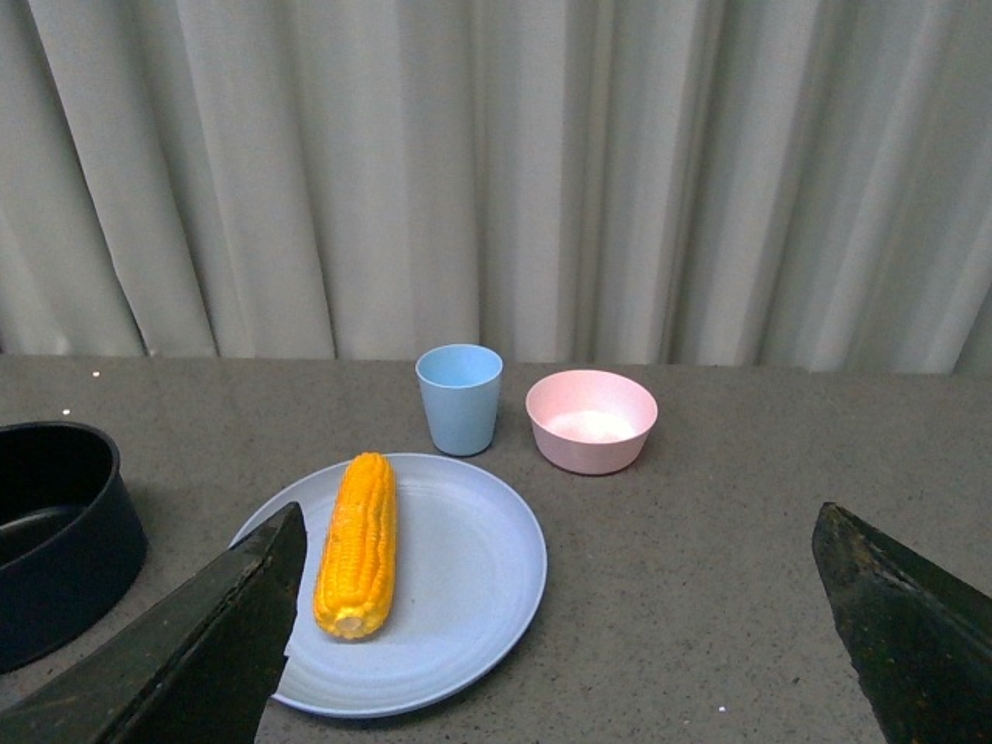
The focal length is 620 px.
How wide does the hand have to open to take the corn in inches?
1.8
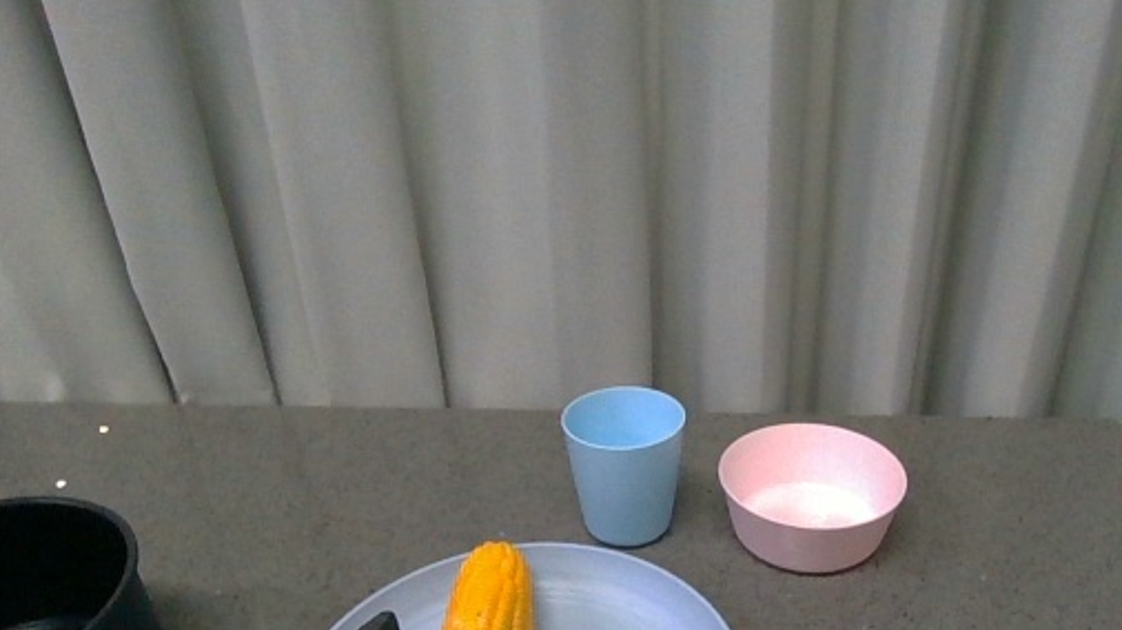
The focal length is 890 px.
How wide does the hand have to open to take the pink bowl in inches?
4.5
